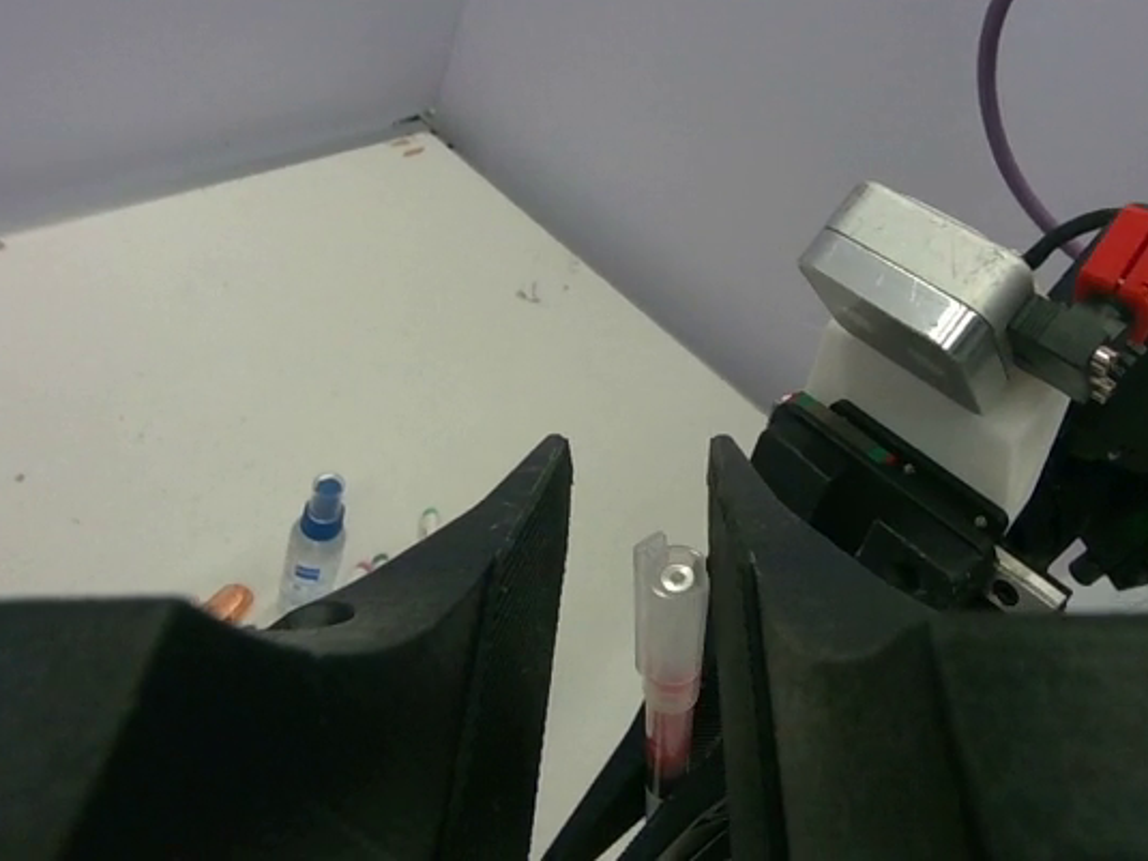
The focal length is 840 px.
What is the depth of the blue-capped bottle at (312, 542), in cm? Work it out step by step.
Physical span ≈ 3.0 cm
Opposite edges: (289, 538), (342, 548)
Span in the image = sqrt((342 - 289)^2 + (548 - 538)^2) = 54 px
Depth = focal length * physical span / span in the image = 840 * 3.0 / 54 = 46.7 cm
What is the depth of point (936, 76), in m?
0.692
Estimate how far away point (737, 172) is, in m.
0.828
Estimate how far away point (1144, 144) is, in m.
0.629
